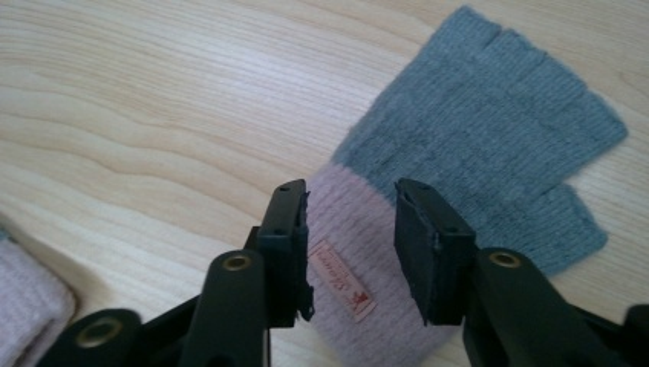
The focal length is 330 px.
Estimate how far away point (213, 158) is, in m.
0.16
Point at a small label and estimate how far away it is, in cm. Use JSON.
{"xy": [343, 285], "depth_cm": 12.3}
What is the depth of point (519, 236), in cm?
12.8
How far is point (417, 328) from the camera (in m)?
0.12
